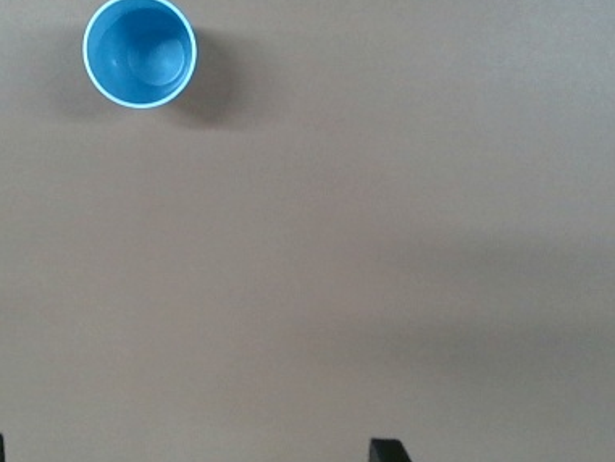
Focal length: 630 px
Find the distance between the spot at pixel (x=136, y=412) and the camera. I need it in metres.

0.601m from the camera.

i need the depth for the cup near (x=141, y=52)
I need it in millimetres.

It's 522mm away.

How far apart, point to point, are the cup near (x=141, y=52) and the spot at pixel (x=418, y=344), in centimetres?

That's roughly 37.0cm.

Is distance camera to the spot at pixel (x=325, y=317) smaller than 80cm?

Yes.

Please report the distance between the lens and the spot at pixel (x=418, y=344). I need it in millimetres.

610mm from the camera.

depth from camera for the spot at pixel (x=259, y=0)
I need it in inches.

It's about 20.6in away.

